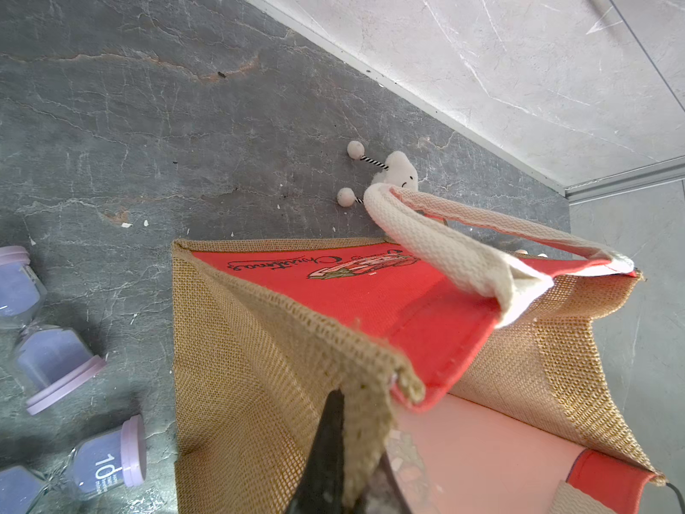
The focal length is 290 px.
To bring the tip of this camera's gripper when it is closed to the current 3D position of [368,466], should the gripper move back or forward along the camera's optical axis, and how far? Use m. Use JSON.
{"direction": "back", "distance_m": 0.030}

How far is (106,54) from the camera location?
0.256 m

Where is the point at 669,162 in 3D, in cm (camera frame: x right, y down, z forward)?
(66.5, -18.0, 56.3)

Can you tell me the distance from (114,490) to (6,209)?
21.7cm

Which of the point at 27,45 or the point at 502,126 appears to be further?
the point at 502,126

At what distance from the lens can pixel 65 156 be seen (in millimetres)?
237

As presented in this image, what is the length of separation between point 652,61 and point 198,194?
0.600 metres

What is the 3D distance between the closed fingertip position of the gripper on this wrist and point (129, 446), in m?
0.204

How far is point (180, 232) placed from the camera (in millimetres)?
273

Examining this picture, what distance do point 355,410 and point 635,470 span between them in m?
0.210

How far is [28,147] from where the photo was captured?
0.226 m

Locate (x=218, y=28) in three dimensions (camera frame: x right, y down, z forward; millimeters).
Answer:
(-135, -233, 307)

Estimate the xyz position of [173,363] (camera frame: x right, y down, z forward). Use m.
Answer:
(-0.147, 0.086, 0.257)

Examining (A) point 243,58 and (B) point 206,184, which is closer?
(B) point 206,184

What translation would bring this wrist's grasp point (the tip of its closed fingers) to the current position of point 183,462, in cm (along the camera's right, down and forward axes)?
(-13.3, 11.2, 14.9)

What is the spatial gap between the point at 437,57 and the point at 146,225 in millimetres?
418

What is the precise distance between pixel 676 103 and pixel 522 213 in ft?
0.844

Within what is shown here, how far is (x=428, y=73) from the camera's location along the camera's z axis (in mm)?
425

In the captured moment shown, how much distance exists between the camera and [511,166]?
1.884 feet

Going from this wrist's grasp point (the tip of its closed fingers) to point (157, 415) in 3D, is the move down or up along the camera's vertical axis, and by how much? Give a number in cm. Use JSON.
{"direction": "down", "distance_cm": 7.9}

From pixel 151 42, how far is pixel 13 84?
4.38 inches

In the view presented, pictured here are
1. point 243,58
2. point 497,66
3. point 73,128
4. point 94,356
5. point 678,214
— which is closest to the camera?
point 94,356

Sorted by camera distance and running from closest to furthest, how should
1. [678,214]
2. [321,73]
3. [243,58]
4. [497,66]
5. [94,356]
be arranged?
[94,356] < [243,58] < [321,73] < [497,66] < [678,214]

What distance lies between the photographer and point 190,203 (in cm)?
27.9

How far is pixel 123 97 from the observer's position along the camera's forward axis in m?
0.260

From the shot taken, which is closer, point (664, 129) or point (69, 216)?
point (69, 216)

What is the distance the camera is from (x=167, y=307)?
0.261 m
